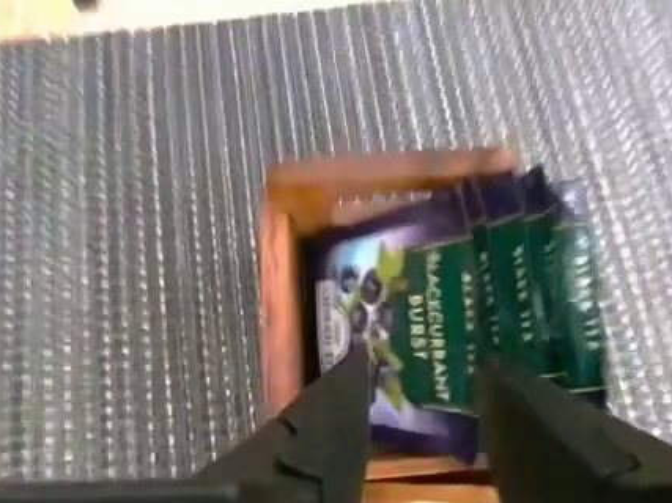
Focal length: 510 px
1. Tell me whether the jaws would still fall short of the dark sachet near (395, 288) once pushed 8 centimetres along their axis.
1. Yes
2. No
2. No
